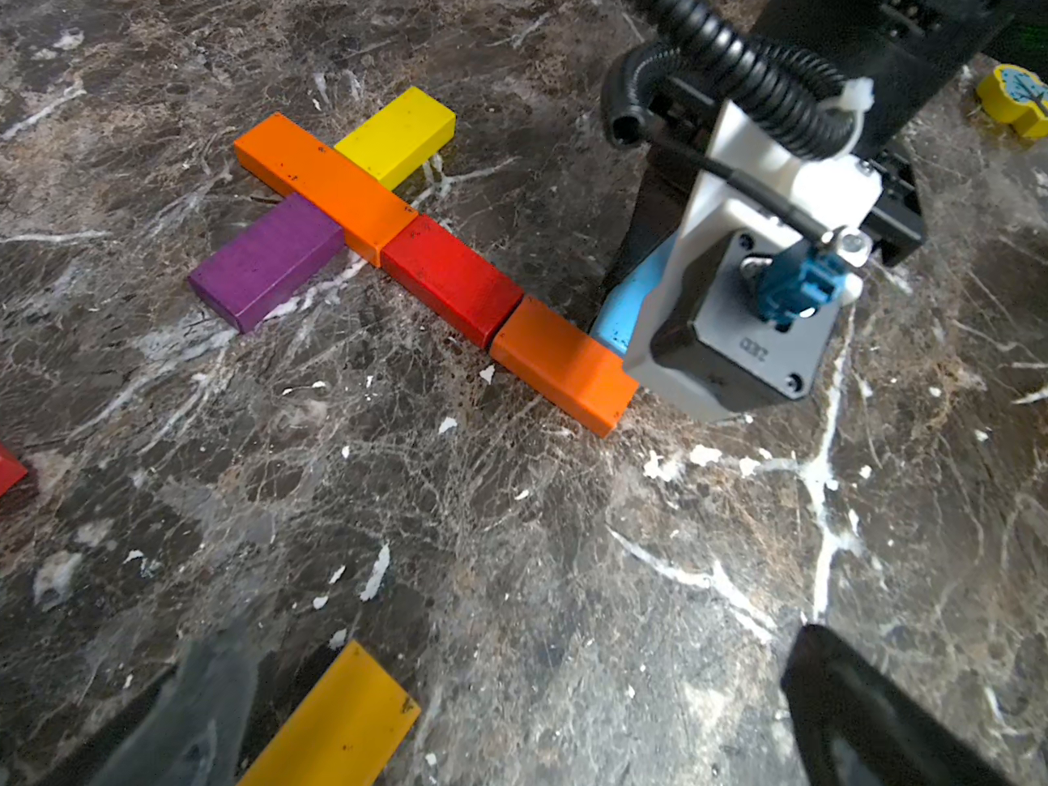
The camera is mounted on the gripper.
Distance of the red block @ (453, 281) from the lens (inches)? 9.5 inches.
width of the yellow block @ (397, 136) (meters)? 0.034 meters.
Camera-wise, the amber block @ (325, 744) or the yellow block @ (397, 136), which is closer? The amber block.
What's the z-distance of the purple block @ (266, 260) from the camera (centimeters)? 23.0 centimeters.
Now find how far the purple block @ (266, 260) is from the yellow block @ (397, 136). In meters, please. 0.091 meters.
